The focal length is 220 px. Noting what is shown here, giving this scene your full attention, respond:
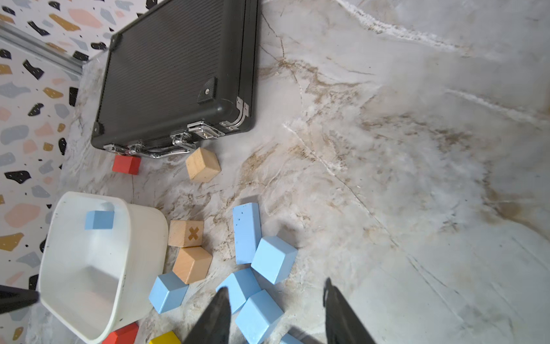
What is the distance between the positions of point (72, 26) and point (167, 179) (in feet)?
1.72

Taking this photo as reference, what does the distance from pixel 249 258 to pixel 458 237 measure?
18.9 cm

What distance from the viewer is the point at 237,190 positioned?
0.28 meters

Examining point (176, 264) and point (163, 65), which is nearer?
point (176, 264)

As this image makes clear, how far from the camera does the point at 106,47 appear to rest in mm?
614

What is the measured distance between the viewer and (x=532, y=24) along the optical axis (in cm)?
16.9

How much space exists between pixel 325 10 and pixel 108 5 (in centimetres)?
51.9

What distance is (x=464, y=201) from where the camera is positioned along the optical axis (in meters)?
0.17

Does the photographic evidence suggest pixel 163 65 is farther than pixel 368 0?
Yes

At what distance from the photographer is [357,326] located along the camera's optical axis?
0.07 m

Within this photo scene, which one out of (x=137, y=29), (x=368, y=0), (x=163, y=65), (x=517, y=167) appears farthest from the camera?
(x=137, y=29)

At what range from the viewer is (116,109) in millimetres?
348

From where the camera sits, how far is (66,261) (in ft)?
1.30

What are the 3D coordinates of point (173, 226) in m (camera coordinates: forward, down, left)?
(0.284, 0.065, 0.130)

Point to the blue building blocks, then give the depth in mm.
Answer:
(273,258), 209 mm

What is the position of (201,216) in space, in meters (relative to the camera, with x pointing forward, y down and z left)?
(0.303, 0.057, 0.101)

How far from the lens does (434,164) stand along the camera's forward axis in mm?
184

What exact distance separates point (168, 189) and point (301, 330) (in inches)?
10.46
